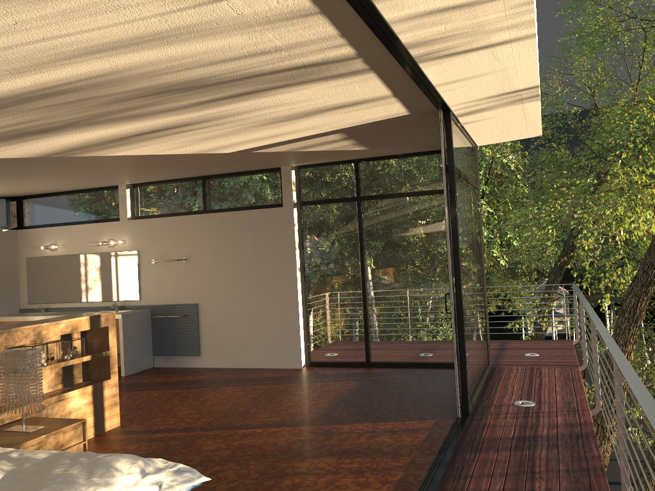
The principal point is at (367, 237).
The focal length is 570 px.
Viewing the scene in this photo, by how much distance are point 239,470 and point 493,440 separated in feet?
5.67

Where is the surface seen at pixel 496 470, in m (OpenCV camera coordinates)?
(0.78, 1.41, 3.40)

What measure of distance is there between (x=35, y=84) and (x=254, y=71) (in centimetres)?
106

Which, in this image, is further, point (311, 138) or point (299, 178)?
point (299, 178)

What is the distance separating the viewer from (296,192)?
7.01m

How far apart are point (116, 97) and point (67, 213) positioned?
585 cm

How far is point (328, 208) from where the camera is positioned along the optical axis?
22.6 feet

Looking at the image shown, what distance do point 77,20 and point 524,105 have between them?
3.91 meters

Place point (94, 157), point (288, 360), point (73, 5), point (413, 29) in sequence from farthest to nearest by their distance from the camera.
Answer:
point (288, 360) → point (94, 157) → point (413, 29) → point (73, 5)

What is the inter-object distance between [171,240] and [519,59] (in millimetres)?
5248

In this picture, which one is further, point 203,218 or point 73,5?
point 203,218

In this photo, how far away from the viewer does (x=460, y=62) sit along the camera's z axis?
3.64 metres

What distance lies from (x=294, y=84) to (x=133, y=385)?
457cm

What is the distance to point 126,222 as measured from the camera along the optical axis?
301 inches

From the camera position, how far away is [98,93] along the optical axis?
9.65 feet

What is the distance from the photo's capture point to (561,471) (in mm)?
3330

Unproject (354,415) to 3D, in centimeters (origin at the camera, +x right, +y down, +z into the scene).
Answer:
(-11, 150, 476)

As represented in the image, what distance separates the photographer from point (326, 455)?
3839 mm

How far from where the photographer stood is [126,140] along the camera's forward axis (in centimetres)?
377

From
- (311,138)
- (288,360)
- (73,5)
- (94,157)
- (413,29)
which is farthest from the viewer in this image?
(288,360)

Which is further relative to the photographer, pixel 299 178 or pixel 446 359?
pixel 299 178

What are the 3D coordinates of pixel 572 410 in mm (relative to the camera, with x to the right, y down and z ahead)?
(1639, 1386, 4507)

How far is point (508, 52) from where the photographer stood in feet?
12.0
